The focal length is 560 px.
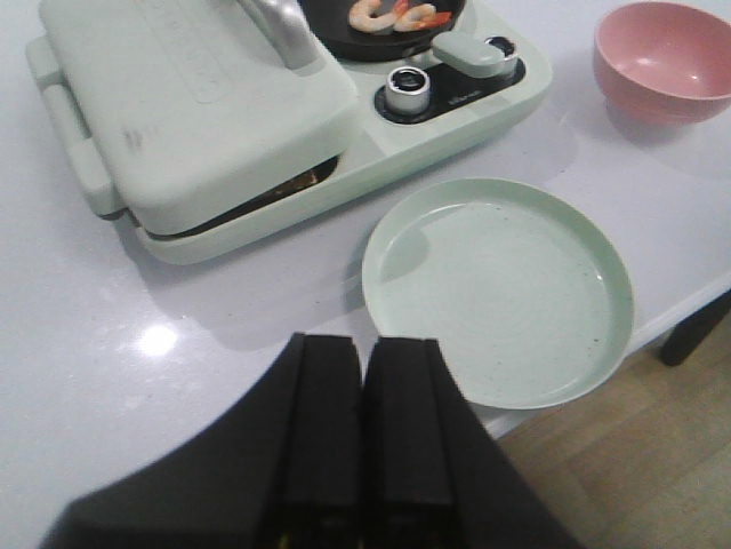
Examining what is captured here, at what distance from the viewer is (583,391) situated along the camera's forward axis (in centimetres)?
34.5

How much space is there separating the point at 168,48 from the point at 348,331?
0.232 meters

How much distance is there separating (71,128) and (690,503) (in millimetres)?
1199

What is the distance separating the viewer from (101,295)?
0.403m

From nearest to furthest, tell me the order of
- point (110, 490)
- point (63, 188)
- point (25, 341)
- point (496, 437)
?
point (110, 490) < point (496, 437) < point (25, 341) < point (63, 188)

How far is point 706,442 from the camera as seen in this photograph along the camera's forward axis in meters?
1.134

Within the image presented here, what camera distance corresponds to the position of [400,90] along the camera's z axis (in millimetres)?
410

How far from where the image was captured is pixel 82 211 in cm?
44.6

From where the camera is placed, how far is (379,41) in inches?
18.87

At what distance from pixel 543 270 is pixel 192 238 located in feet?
0.812

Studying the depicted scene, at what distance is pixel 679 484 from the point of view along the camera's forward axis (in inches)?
42.78

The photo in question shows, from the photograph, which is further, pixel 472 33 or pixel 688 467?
pixel 688 467

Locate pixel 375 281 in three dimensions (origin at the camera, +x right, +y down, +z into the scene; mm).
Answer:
(6, 23, 398)

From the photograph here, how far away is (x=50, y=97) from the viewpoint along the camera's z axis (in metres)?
0.404

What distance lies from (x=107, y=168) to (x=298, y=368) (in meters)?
0.302

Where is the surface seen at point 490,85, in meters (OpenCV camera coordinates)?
(0.098, -0.129, 0.443)

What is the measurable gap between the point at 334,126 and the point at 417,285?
128mm

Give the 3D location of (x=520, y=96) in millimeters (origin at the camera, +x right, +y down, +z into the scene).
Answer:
(120, -119, 440)

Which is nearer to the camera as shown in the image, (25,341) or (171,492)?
(171,492)

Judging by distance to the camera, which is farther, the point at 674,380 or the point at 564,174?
the point at 674,380

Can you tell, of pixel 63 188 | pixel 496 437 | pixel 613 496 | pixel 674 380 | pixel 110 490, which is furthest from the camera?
pixel 674 380

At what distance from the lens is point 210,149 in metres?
0.342

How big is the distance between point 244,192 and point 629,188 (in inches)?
12.40
